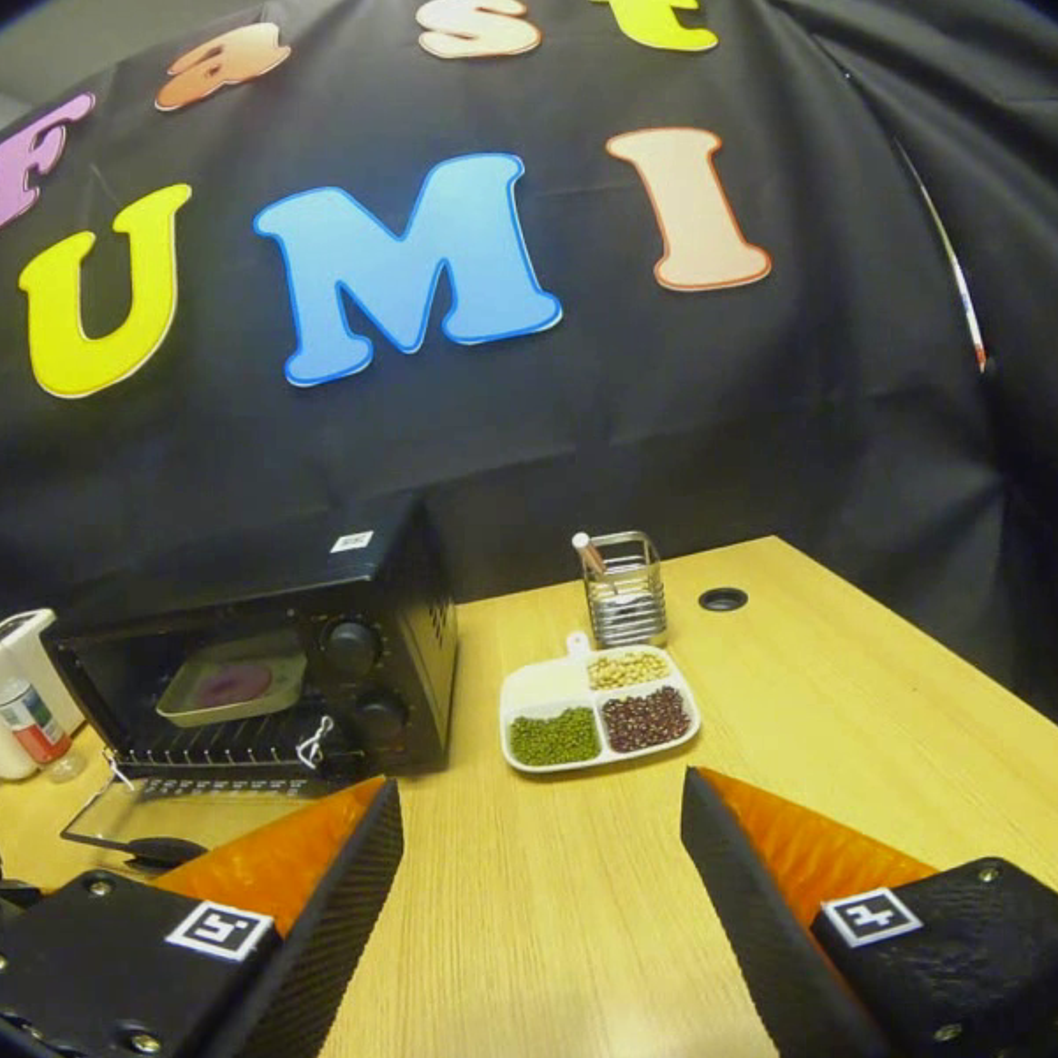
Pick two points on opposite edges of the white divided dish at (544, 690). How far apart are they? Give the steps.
Physical size ≈ 15.3 cm
Opposite edges: (501, 714), (687, 683)
Size in the image = √((687 - 501)² + (714 - 683)²) = 189 px
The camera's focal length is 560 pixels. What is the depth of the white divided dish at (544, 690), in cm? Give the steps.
Distance from the camera = focal length × physical size / size in the image = 560 × 15.3 / 189 = 45.3 cm
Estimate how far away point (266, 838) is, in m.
0.104
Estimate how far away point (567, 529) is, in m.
0.659
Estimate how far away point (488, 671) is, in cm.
53.5
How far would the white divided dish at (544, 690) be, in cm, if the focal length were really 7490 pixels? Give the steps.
Distance from the camera = focal length × physical size / size in the image = 7490 × 15.3 / 189 = 606.3 cm
